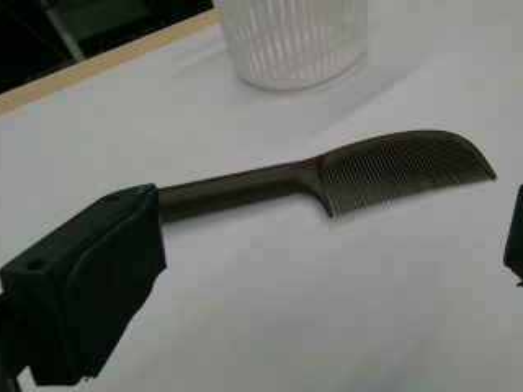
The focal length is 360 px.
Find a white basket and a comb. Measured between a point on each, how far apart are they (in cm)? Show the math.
White basket: pixel (295, 40), depth ≈ 25.9 cm
Comb: pixel (396, 165), depth ≈ 22.0 cm
Difference across the image ≈ 11.5 cm
Depth difference = 25.9 − 22.0 = 3.9 cm
Distance = √(difference across the image² + depth difference²) = √(11.5² + 3.9²) = 12.1 cm
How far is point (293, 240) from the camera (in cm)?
19.5
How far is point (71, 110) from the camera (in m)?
0.307
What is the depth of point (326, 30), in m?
0.266
